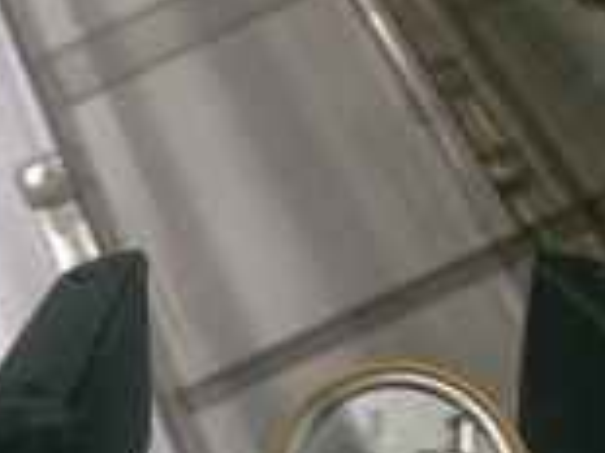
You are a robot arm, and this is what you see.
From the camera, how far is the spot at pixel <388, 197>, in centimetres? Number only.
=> 20.2
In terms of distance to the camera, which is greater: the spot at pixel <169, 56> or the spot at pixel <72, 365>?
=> spot at pixel <169, 56>
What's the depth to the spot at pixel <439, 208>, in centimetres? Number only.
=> 20.1
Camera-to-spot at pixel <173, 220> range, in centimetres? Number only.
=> 19.9
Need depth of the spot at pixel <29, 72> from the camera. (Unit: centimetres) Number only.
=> 21.4
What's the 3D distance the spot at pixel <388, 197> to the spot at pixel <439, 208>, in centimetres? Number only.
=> 1.2
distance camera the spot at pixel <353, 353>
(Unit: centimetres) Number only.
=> 18.7
